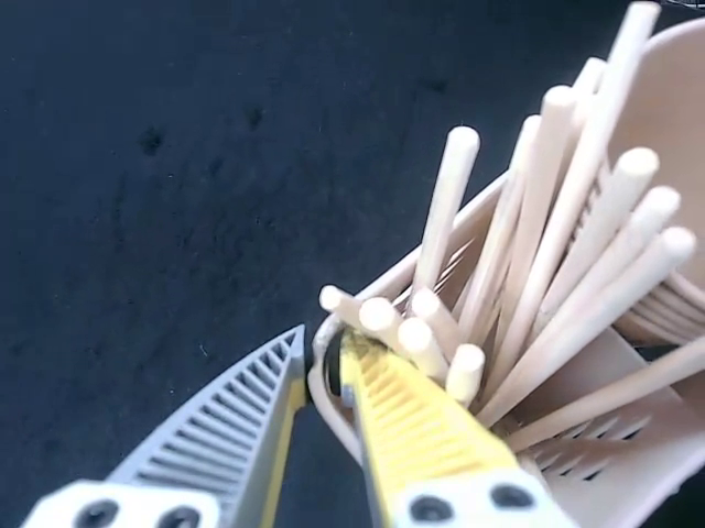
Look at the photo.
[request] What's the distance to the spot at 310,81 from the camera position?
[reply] 28.7 cm
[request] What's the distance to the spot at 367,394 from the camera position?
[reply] 10.6 cm
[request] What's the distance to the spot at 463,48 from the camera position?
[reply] 28.5 cm
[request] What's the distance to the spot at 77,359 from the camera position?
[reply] 25.3 cm
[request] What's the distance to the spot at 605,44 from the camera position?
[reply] 28.0 cm
